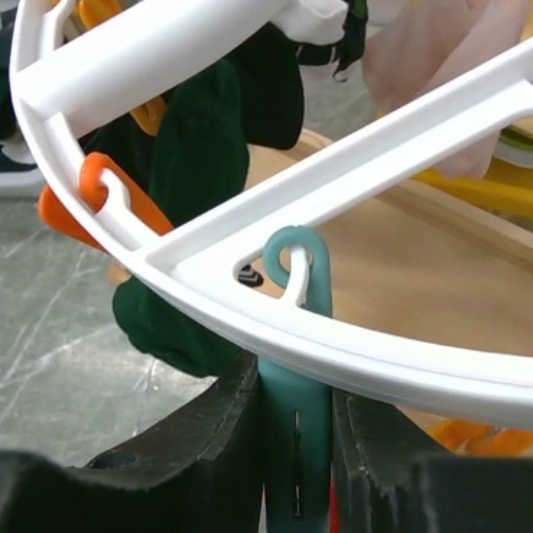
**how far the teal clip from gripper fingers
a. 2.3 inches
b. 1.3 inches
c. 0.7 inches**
b. 1.3 inches

